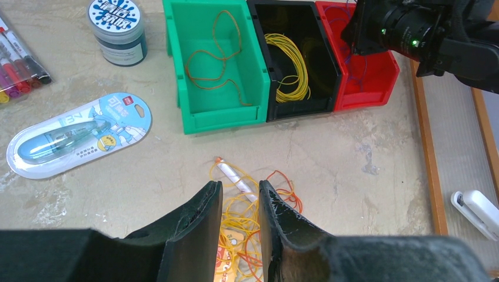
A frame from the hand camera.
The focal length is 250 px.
Are my fingertips within 20cm of the black bin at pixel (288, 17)? Yes or no?
no

Are my fingertips within 70cm of the small jar? Yes or no?
yes

